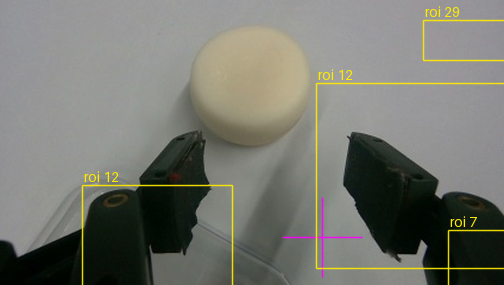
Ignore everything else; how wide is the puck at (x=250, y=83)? 6.3 cm
